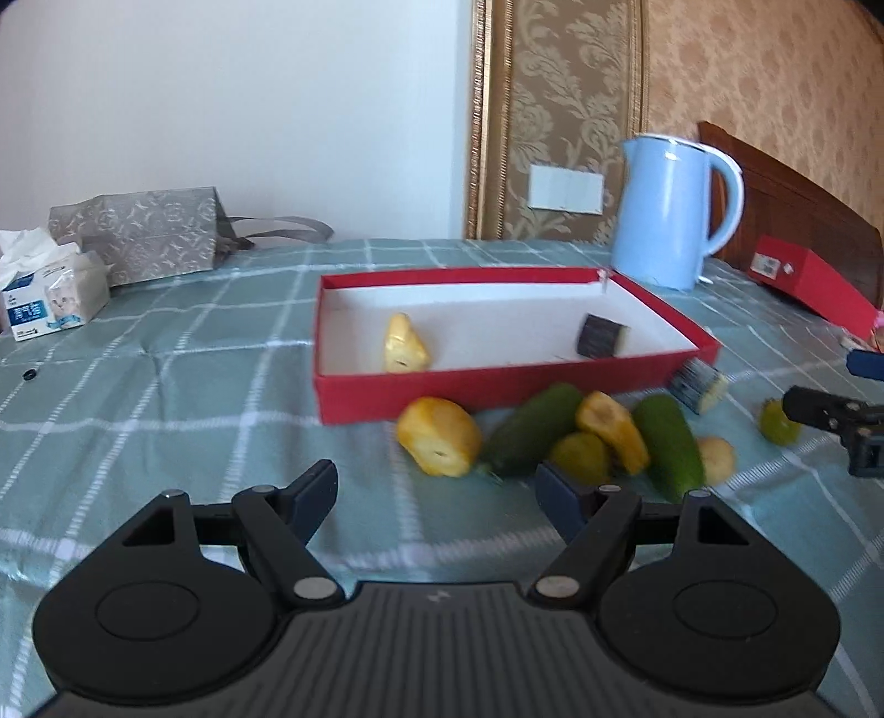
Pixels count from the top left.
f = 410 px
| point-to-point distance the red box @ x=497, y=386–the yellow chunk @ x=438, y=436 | 0.062 metres. |
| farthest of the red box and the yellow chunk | The red box. |
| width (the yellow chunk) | 0.046 metres. |
